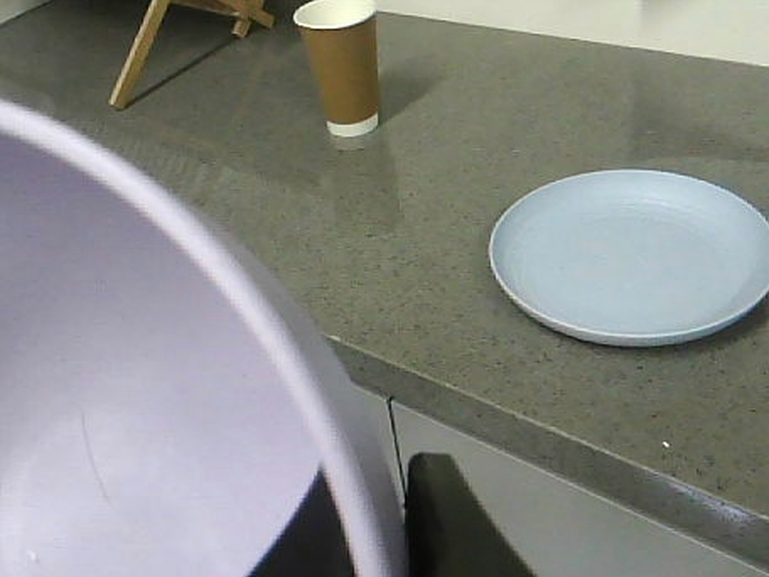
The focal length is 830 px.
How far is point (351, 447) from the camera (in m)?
0.093
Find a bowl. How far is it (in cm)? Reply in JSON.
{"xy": [56, 437], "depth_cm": 15.8}
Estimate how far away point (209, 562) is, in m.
0.152
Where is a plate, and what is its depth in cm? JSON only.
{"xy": [636, 255], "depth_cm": 69.9}
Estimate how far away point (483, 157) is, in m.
0.870
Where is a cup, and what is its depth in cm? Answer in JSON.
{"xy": [343, 66], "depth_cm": 87.9}
